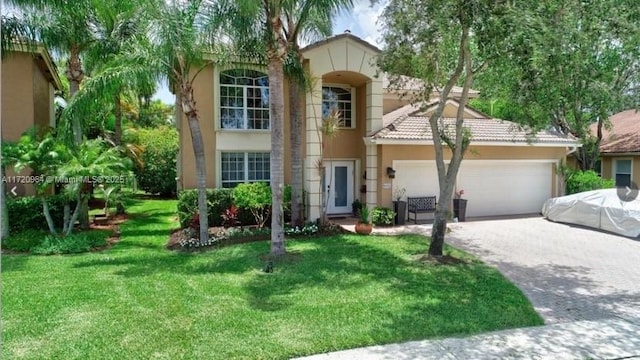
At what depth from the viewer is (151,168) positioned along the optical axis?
1159 inches

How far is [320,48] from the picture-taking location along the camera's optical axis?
53.2 feet

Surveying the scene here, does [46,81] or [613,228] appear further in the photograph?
[46,81]

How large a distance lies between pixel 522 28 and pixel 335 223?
10.1 m

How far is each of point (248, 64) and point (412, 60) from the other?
6377 millimetres

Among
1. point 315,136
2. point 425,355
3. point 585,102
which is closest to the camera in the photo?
point 425,355

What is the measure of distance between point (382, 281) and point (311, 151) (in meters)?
7.95

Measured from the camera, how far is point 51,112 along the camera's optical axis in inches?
870

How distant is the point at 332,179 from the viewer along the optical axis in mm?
18578

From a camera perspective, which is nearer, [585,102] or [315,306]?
[315,306]

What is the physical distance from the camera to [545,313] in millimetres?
7660

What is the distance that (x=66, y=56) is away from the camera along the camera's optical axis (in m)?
16.1

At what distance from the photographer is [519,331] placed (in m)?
6.86

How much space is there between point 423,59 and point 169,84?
7.70 m

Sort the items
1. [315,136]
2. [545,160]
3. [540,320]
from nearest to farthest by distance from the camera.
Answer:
[540,320]
[315,136]
[545,160]

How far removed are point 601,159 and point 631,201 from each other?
37.2ft

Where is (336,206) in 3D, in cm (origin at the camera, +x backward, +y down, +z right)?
(-1873, 118, 74)

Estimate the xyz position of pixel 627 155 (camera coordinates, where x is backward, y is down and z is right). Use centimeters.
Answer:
(-2267, -132, 1660)

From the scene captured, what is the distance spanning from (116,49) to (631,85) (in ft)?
72.6

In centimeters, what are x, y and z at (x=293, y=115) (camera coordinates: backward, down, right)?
(-1448, -222, -91)

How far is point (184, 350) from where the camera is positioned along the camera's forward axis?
19.6 feet

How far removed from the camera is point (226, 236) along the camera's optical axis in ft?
45.7

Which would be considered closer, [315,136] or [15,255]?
[15,255]
